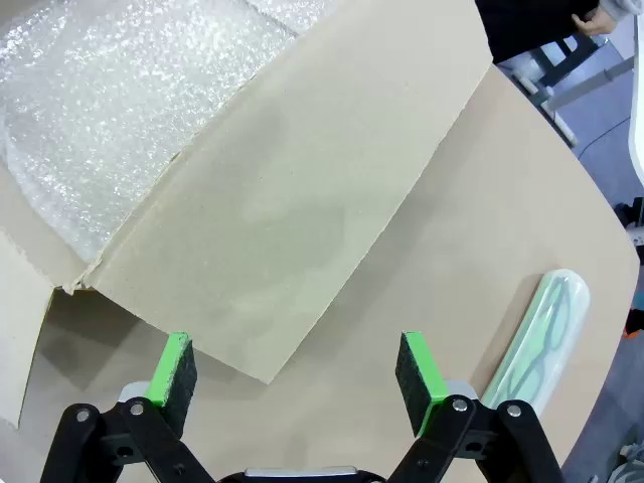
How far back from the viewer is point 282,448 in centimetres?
23.2

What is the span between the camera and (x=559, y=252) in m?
0.313

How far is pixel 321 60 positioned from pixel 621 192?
2319 mm

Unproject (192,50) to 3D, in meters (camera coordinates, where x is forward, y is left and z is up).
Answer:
(0.235, 0.098, 0.150)

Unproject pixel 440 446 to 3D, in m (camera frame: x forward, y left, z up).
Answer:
(0.077, -0.029, -0.048)

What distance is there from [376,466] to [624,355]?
6.999ft

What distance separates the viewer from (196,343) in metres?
0.169

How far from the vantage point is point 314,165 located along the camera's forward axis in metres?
0.184

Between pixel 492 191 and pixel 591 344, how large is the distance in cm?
21.9

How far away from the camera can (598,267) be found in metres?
0.331

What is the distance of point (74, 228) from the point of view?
20.1 cm

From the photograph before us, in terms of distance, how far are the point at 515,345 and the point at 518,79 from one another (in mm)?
1693

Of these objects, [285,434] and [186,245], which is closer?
[186,245]

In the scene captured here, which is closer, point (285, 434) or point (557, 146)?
point (285, 434)

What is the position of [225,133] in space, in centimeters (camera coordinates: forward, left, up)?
(14.8, 4.2, 5.0)

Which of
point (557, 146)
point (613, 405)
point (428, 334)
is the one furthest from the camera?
point (613, 405)

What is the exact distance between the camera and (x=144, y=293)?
14.2cm

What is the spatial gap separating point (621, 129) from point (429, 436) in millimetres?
2672

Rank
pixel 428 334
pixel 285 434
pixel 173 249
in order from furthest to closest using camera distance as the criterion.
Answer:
pixel 428 334, pixel 285 434, pixel 173 249

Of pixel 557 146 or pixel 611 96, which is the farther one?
pixel 611 96

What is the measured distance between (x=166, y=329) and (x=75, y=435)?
8.5cm

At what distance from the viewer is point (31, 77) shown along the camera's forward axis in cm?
19.7

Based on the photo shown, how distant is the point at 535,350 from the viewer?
26.9 cm
